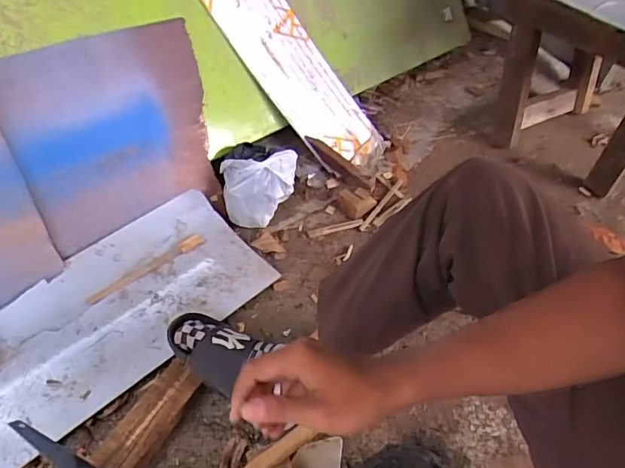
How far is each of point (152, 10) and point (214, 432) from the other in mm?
873

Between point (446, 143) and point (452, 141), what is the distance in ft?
0.080

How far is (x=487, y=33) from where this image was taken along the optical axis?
228.9 centimetres

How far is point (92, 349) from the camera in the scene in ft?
2.803

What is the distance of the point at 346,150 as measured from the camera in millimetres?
1320

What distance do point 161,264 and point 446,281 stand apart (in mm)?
609

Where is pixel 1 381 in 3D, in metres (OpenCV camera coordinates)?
(-0.523, 0.248, 0.806)

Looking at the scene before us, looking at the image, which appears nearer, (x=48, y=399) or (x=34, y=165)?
(x=48, y=399)

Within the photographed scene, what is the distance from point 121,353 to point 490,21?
236.3 cm

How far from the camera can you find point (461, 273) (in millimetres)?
591

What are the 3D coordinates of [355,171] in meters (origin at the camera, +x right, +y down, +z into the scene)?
(0.112, -0.164, 1.264)

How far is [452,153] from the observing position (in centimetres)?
145.0

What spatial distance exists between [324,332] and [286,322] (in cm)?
25.2

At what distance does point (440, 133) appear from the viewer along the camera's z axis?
1500mm

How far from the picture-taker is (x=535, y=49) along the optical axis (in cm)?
133.6

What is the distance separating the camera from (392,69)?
162.8 cm

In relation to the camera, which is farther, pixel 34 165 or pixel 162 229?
pixel 162 229

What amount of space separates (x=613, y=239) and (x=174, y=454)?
43.92 inches

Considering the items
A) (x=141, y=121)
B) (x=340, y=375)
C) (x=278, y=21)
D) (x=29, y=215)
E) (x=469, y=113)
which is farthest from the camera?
(x=469, y=113)

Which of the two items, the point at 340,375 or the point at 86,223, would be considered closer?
the point at 340,375

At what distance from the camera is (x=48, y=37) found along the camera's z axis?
3.017 ft

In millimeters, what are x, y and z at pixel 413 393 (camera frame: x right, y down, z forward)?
(83, 131, 393)

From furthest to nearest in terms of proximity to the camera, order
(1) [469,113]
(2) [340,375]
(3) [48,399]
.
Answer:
(1) [469,113]
(3) [48,399]
(2) [340,375]
